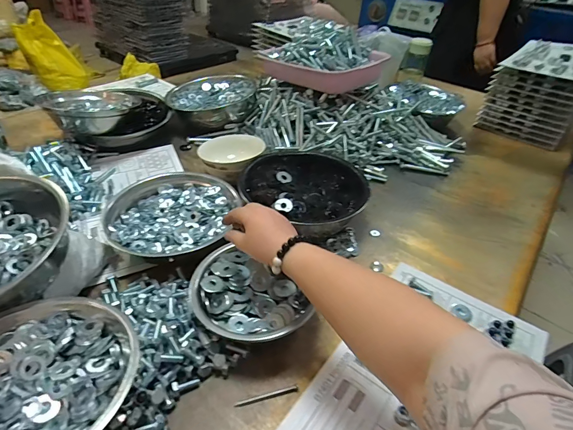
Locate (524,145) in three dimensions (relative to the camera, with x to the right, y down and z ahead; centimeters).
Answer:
(72.4, -21.2, 105.0)

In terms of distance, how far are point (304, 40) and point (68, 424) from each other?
35.08 inches

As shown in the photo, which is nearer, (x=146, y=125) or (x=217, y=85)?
(x=146, y=125)

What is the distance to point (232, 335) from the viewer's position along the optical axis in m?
0.417

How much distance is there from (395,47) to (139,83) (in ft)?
2.811

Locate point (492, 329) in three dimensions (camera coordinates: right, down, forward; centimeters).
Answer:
(29.5, 16.4, 49.6)

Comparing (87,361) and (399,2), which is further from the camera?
(399,2)

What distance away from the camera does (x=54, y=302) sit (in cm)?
37.8

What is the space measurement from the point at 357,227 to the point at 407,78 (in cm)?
75.9

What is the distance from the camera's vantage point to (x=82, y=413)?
32.5cm

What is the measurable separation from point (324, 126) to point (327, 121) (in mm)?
33

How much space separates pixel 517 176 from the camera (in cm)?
84.8

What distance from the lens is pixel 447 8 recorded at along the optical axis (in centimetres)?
172.7

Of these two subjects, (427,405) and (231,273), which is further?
(231,273)

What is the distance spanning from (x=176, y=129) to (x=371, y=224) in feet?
1.938

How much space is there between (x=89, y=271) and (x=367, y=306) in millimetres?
420

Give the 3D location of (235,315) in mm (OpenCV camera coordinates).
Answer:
(-68, 133, 457)

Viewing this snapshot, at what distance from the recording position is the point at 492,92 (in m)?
1.064

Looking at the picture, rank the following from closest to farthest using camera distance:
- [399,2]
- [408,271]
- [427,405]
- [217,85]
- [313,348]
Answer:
[427,405]
[313,348]
[408,271]
[217,85]
[399,2]

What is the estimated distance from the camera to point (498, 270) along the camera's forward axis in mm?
611

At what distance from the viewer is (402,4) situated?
222.3 cm

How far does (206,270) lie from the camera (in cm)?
49.1

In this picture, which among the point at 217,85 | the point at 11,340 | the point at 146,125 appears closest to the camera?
the point at 11,340
